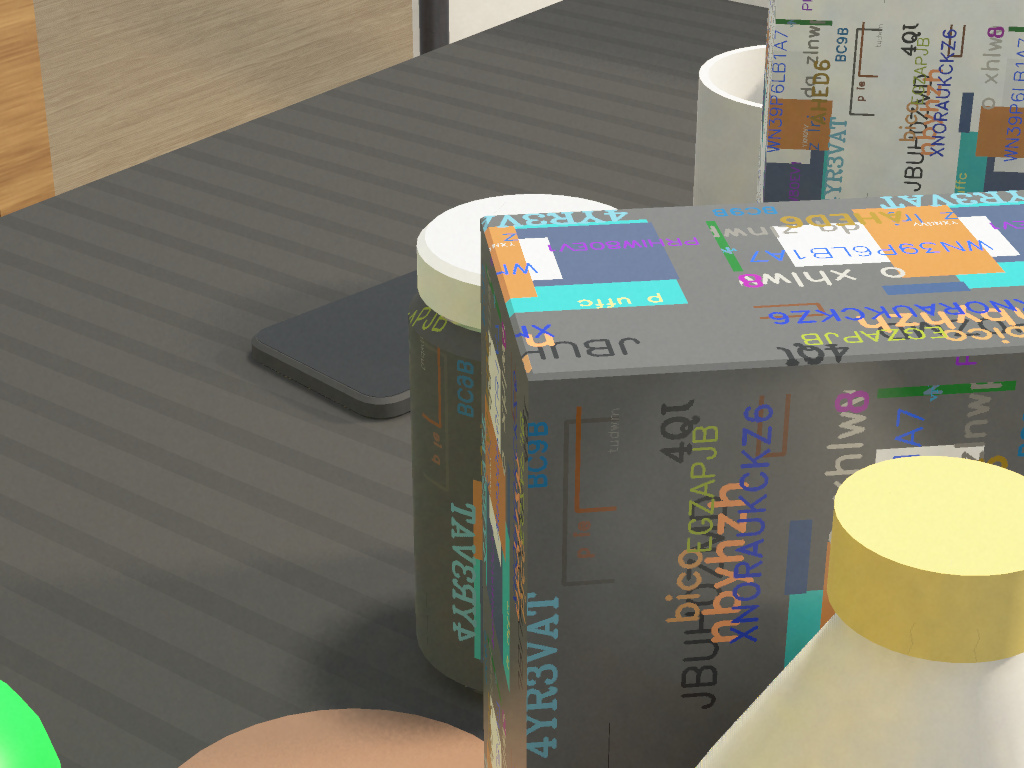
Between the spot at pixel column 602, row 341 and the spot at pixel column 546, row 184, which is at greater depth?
spot at pixel column 546, row 184
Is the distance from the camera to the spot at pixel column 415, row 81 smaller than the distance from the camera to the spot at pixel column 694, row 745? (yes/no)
No
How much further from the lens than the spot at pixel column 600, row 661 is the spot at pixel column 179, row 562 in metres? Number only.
0.25
